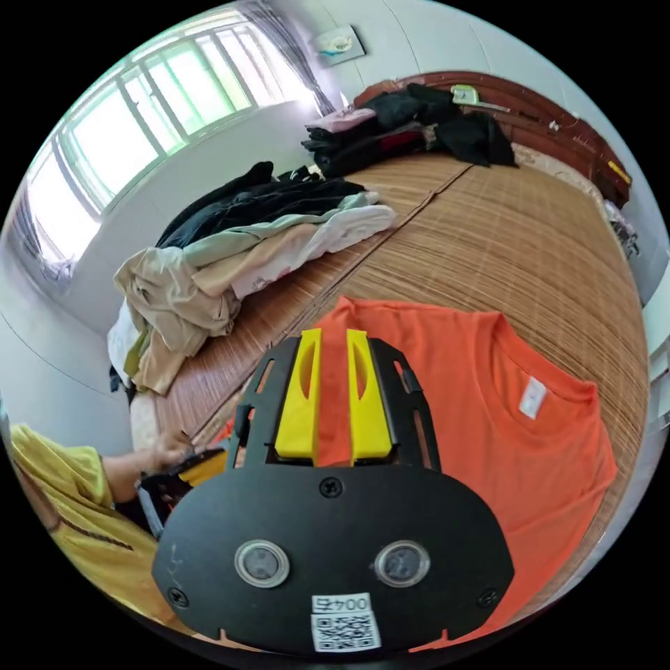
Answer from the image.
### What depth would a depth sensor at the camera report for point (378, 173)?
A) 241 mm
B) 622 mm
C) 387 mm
B

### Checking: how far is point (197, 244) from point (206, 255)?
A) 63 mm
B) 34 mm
B

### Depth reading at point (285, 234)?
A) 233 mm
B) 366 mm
B

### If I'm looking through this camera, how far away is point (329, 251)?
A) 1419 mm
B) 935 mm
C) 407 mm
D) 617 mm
C

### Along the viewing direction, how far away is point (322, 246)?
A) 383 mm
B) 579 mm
A

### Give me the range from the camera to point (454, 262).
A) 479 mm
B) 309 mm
B

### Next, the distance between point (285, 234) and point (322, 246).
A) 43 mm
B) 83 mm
B

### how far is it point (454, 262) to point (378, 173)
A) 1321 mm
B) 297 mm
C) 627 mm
C

